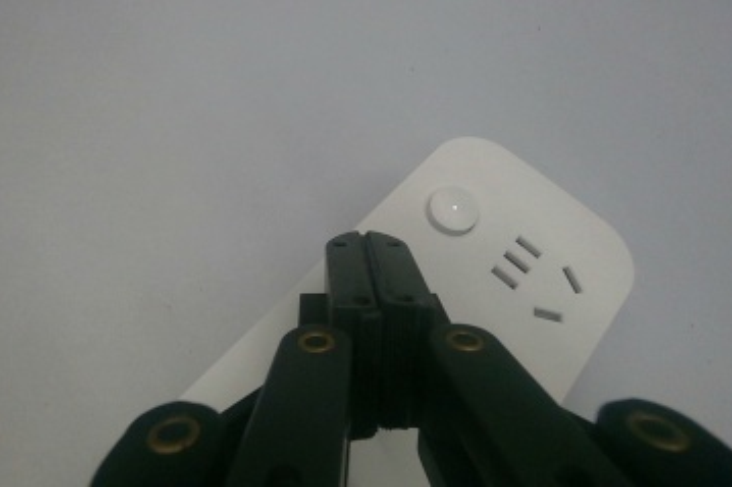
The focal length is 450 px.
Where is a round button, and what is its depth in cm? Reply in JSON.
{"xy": [453, 208], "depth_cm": 12.6}
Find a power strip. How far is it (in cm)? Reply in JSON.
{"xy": [525, 261], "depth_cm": 12.2}
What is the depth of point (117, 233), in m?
0.150
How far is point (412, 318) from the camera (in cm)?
7.3
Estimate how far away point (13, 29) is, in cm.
18.5
